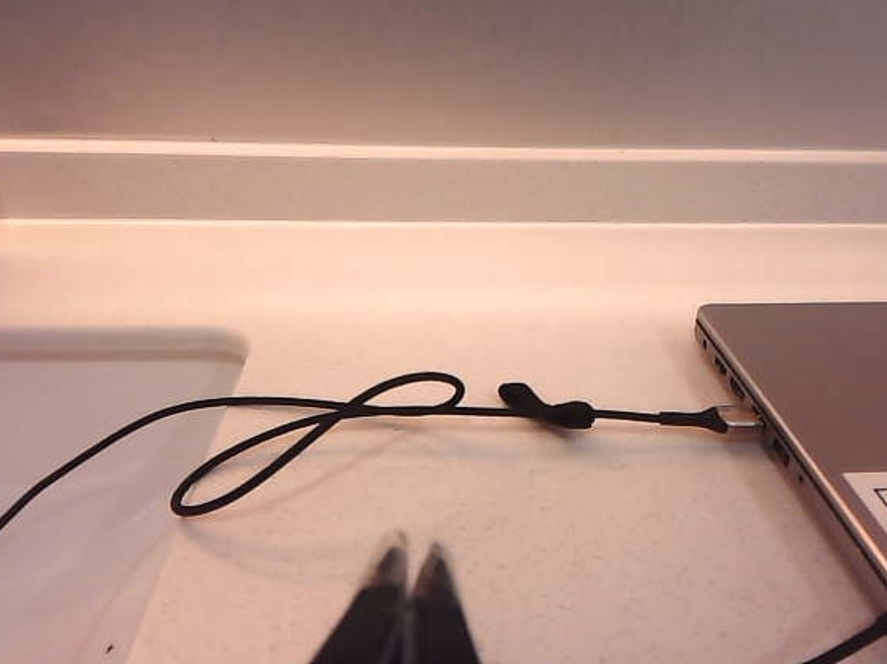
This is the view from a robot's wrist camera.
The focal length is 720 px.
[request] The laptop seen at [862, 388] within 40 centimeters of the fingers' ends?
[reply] yes
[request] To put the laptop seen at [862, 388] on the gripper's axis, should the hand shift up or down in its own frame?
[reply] down
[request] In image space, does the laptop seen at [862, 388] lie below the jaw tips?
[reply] no
